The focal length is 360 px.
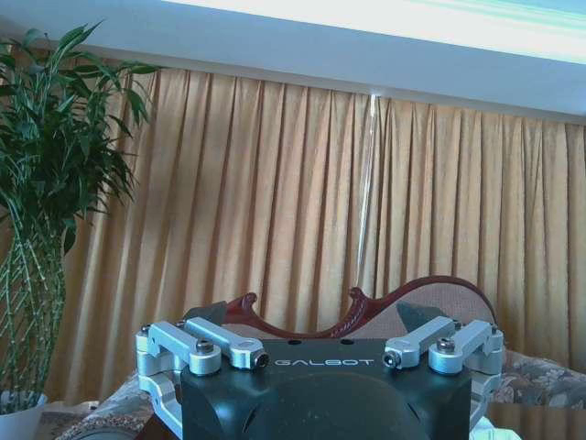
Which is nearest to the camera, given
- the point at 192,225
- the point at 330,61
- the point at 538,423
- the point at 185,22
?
the point at 538,423

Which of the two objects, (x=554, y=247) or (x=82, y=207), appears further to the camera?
(x=554, y=247)

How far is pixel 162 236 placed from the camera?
2385 mm

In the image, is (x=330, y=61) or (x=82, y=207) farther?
(x=330, y=61)

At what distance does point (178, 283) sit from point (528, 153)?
275.4 cm

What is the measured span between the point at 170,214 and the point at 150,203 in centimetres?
15.4

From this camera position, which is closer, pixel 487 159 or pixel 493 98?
pixel 493 98

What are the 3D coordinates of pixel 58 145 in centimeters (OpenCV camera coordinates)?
(-107.2, -36.1, 162.8)

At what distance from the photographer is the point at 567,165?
274.4cm

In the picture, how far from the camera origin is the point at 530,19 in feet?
6.127

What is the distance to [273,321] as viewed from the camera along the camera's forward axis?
7.740 feet

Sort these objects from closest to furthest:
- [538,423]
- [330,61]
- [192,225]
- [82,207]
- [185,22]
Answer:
[538,423] < [82,207] < [185,22] < [330,61] < [192,225]

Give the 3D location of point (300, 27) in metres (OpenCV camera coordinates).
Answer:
(0.033, -0.996, 1.820)

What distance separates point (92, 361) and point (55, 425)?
0.379m

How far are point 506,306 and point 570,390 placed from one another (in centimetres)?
145.7

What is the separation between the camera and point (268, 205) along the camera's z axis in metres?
2.466

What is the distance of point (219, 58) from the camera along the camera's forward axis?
2.204 m

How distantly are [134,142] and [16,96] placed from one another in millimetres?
840

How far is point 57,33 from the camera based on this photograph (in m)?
2.110

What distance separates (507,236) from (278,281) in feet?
5.663

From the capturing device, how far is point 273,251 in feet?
7.998

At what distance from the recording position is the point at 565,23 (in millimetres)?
1883

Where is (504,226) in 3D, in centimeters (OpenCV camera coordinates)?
(156.3, 1.5, 266.5)
